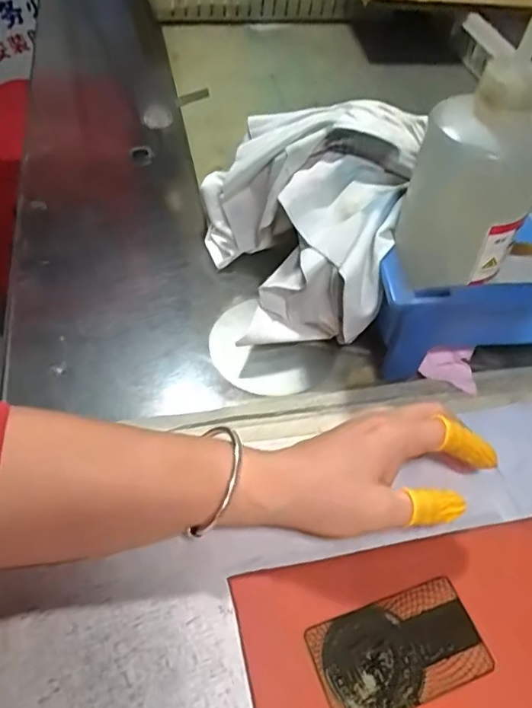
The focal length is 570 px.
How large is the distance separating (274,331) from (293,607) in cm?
19.1

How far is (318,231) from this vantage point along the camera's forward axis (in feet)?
1.281

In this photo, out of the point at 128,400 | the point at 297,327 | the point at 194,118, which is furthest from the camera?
the point at 194,118

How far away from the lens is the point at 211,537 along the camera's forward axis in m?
0.315

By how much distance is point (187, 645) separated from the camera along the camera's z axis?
11.17 inches

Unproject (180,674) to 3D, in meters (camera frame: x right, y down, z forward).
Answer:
(-0.041, 0.155, 0.276)

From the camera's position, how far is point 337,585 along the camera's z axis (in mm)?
302

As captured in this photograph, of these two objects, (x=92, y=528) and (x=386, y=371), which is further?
(x=386, y=371)

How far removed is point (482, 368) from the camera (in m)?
0.416

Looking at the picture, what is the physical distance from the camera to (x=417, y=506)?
29.1cm

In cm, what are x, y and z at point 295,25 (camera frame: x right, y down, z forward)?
(4.1, -45.9, 79.6)

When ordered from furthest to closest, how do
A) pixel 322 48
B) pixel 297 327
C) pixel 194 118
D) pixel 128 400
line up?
pixel 322 48
pixel 194 118
pixel 297 327
pixel 128 400

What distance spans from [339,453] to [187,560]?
10.1cm

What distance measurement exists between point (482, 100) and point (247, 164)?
7.18 inches

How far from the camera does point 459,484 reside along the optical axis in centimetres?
35.4

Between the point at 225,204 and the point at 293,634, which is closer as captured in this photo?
the point at 293,634

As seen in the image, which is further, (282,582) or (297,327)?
(297,327)

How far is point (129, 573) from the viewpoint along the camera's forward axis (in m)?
0.301

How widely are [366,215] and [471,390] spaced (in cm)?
14.5

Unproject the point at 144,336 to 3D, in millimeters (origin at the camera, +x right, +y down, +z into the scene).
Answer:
(-87, -12, 406)

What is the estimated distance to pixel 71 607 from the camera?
0.290 meters

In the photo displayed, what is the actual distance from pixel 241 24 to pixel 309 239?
54.2 centimetres

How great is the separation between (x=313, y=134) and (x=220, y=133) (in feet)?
0.992
